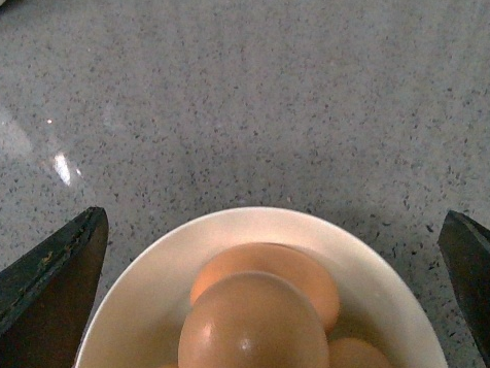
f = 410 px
end effector tip to the egg at column 251, row 324 distance: 0.042m
